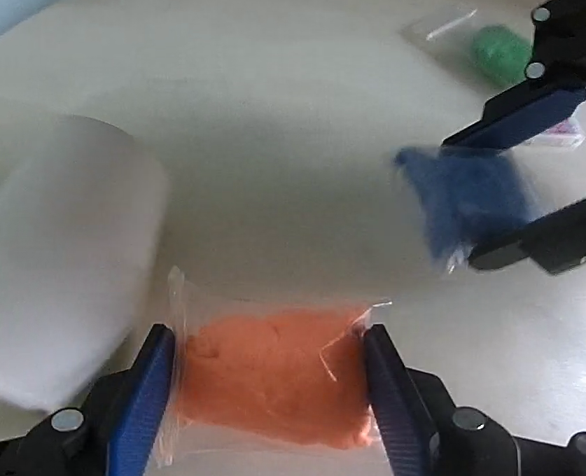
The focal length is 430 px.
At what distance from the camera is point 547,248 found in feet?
0.368

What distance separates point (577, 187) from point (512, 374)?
11.4 cm

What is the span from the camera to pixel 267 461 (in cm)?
13.3

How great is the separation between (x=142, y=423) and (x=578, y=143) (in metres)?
0.257

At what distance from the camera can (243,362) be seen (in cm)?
10.1

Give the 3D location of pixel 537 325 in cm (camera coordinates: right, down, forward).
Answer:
(10.4, 3.7, 16.0)

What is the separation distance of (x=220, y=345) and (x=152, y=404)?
2.4cm

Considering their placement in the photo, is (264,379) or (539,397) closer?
(264,379)

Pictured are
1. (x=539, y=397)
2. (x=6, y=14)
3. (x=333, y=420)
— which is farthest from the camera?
(x=6, y=14)

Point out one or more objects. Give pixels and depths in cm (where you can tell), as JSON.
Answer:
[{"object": "white table", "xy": [267, 115], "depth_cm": 19.8}, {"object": "white cylindrical container", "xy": [49, 255]}, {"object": "small clear packet", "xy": [439, 26]}]

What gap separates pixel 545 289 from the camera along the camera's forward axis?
0.550 ft

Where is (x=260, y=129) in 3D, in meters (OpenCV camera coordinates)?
(-0.015, -0.050, 0.194)

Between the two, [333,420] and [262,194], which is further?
[262,194]

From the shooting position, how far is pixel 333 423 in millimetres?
96

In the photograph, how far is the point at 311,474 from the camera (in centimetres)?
13.2

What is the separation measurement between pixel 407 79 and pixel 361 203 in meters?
0.087

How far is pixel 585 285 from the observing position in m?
0.169

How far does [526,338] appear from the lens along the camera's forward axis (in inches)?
6.19
